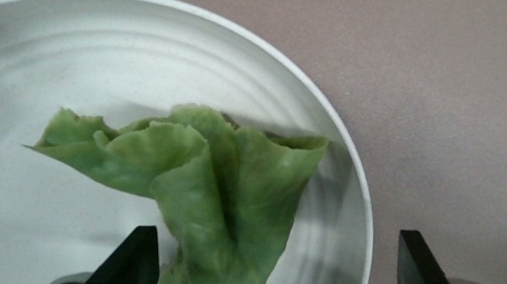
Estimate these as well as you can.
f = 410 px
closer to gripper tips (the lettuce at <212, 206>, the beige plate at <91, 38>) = the lettuce
